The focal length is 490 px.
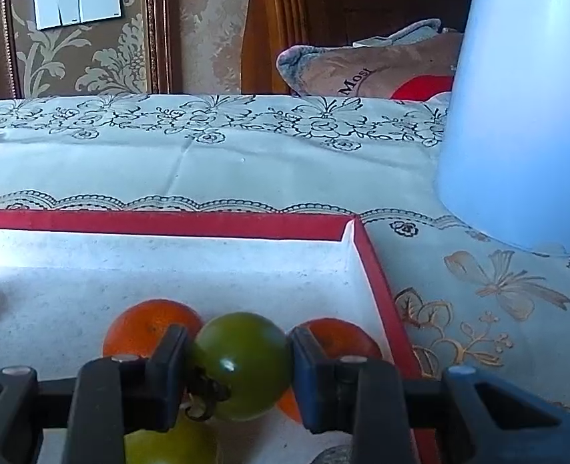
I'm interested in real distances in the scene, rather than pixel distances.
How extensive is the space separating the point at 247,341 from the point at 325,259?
0.464 feet

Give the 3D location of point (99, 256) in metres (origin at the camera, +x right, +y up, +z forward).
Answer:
(-0.098, -0.013, 0.252)

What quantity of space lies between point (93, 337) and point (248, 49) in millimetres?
1045

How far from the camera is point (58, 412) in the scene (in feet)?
0.279

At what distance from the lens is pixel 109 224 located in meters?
0.247

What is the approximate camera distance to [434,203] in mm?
348

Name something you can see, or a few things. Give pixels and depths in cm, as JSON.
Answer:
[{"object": "green tomato", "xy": [243, 364], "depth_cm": 12.1}, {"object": "yellow-green tomato", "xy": [173, 451], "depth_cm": 12.7}, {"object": "red-rimmed tray", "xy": [106, 224], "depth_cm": 24.7}, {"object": "blue kettle", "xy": [553, 80], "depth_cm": 26.2}, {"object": "tablecloth", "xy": [553, 327], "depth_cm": 23.3}]

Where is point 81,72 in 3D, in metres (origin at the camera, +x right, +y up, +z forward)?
(-0.390, 0.309, 0.873)

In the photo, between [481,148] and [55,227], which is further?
[481,148]

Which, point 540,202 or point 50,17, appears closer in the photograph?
point 540,202

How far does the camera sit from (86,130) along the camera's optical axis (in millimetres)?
442

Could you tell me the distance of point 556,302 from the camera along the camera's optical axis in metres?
0.251

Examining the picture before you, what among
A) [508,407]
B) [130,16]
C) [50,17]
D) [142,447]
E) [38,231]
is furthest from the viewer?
[130,16]

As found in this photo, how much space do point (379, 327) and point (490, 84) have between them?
0.185 m

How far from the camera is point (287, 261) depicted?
26.0 centimetres

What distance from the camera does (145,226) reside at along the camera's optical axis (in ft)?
0.817

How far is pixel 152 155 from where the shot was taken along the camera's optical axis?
395mm

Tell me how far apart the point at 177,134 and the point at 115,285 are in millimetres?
226
